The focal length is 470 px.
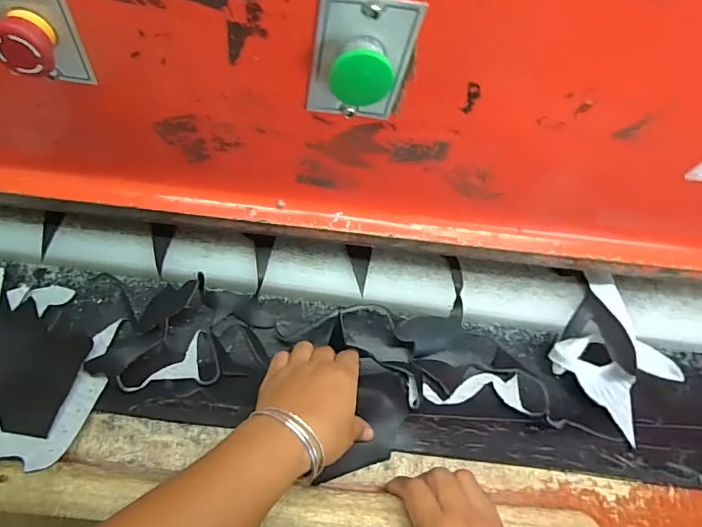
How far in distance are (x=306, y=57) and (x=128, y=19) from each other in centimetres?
11.3

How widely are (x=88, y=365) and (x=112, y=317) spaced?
2.37 inches

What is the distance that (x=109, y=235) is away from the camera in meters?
0.47

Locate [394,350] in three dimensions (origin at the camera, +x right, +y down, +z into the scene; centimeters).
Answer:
(4.3, 9.3, 50.6)

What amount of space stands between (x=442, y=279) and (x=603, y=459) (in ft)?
0.73

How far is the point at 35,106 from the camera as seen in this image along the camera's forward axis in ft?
1.14

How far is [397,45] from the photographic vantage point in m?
0.30

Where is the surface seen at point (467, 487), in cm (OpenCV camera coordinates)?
(9.0, 17.8, 38.7)

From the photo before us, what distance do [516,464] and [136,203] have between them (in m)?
0.43

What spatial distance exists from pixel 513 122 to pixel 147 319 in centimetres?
37.4

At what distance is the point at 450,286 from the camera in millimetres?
512

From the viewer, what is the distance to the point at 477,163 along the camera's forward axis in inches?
15.79

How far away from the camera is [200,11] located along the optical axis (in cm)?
27.6

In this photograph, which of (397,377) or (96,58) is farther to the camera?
(397,377)

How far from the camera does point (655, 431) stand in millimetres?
500

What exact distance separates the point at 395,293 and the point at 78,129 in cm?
33.4

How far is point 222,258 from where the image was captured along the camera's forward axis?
48.3 cm

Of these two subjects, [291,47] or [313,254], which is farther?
[313,254]

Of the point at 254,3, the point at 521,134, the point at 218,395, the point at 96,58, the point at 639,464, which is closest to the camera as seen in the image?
the point at 254,3

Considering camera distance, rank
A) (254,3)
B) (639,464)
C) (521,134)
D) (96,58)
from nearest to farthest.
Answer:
1. (254,3)
2. (96,58)
3. (521,134)
4. (639,464)

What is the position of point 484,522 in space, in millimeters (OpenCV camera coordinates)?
(97, 192, 361)

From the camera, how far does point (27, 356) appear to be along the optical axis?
41.4cm

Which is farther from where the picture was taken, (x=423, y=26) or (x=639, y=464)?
(x=639, y=464)
